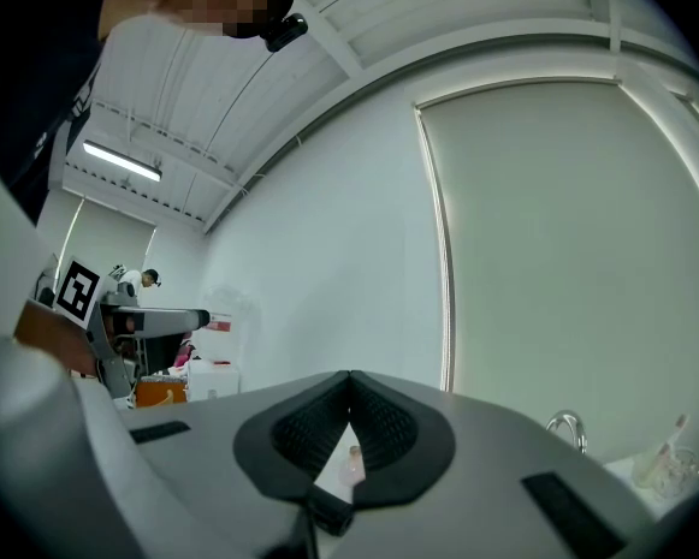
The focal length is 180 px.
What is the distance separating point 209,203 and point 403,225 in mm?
3423

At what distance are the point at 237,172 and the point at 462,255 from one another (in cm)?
266.0

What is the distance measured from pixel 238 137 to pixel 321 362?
227.1 centimetres

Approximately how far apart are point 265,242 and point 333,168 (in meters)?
0.669

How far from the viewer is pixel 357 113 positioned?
3.350 ft

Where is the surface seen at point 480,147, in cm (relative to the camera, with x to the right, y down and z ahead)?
(61.3, -61.5, 62.1)

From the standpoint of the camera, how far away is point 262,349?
869 millimetres

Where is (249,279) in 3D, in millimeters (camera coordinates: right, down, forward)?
(-703, 2, 1184)

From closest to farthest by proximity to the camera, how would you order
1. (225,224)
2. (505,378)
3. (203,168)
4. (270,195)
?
(505,378)
(270,195)
(203,168)
(225,224)

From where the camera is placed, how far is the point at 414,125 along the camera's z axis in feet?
2.232

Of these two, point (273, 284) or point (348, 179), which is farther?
point (273, 284)

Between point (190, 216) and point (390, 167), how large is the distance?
4.088m

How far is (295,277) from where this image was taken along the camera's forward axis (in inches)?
33.55

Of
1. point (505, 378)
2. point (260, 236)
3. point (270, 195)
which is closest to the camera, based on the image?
point (505, 378)

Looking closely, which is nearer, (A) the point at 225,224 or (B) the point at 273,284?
(B) the point at 273,284

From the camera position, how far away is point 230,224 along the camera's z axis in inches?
82.49

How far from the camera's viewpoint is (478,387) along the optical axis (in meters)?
0.446

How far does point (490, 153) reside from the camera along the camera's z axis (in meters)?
0.589

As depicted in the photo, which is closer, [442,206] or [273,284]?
[442,206]

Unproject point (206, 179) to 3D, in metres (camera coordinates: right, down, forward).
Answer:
(-2.051, -1.426, 1.995)

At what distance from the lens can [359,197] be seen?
74.5cm

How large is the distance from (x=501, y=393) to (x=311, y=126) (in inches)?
83.38

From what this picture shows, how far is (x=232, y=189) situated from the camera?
77.65 inches
